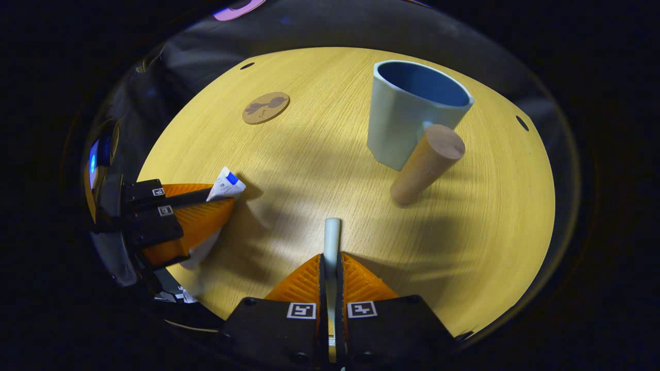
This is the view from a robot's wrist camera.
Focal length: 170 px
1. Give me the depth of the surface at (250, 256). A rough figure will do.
Estimated at 6 in.
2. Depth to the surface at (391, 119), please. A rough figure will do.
Its depth is about 4 in.
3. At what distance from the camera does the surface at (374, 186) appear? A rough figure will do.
About 6 in.
